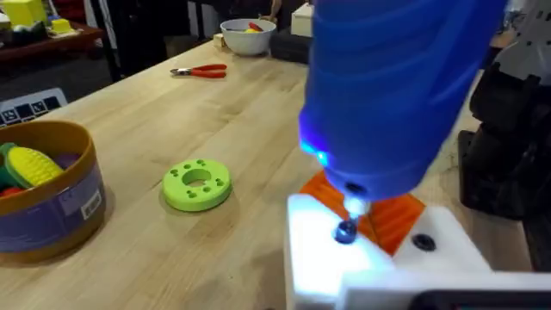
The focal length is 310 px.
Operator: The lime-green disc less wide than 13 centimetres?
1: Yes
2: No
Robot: 1
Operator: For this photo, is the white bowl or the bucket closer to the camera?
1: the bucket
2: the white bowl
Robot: 1
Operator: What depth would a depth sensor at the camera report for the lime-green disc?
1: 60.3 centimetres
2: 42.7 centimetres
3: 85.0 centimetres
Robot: 2
